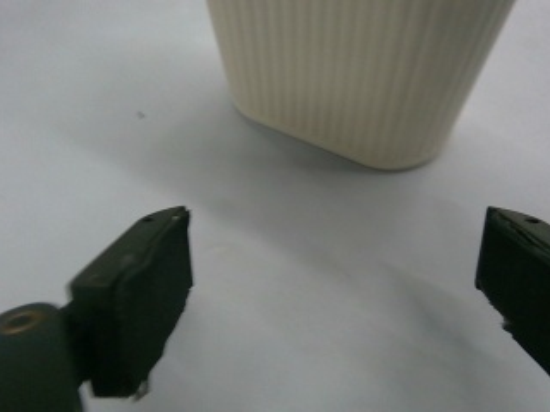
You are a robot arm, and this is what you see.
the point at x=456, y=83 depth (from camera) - 11.0 centimetres
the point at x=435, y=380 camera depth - 10.7 centimetres
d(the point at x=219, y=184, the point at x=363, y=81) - 6.7 centimetres
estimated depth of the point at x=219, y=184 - 14.9 centimetres
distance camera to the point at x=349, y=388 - 10.8 centimetres
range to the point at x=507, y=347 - 10.9 centimetres
